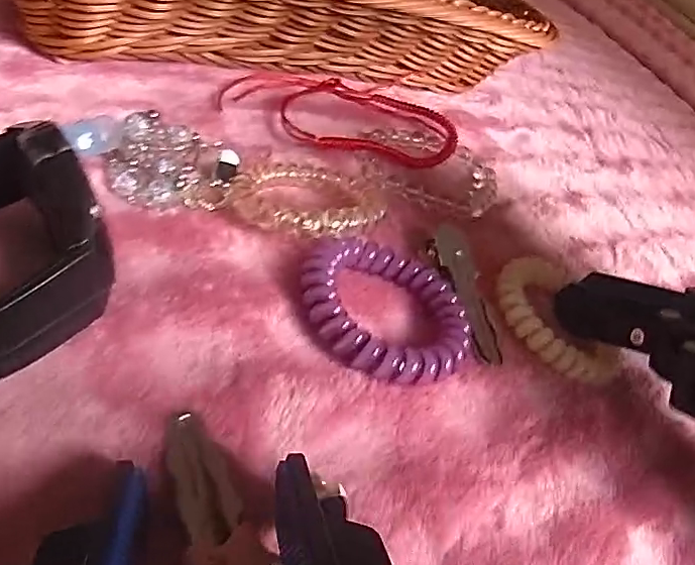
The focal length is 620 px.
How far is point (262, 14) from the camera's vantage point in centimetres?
24.0

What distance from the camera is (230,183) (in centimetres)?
20.4

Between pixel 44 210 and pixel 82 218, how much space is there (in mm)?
13

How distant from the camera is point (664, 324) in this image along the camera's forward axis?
0.180 m

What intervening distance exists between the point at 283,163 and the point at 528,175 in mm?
139

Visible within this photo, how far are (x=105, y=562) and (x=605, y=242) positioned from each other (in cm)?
26.6

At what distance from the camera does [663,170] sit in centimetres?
41.0

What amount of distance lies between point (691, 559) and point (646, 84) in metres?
0.604

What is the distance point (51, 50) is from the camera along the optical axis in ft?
0.731

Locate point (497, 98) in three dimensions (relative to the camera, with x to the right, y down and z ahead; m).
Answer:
(0.096, -0.112, 0.365)

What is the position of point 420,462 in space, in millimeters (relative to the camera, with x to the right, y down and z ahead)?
(19, 44, 151)

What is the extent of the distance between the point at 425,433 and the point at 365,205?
93 mm

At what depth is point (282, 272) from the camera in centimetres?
18.1

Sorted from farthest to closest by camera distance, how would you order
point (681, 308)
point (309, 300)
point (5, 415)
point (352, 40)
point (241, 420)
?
point (352, 40) > point (681, 308) > point (309, 300) > point (241, 420) > point (5, 415)

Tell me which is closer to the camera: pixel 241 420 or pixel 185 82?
pixel 241 420

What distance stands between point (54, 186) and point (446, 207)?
0.520 ft

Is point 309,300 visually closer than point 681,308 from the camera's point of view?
Yes

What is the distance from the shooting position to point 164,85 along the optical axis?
0.239 m

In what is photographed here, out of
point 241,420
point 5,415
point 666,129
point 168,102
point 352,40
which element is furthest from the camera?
point 666,129

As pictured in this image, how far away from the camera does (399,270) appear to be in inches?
7.79

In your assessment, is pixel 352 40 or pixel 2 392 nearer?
pixel 2 392

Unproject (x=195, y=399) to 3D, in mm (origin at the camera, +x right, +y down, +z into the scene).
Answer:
(-35, 27, 140)

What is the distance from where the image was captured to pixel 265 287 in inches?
6.85
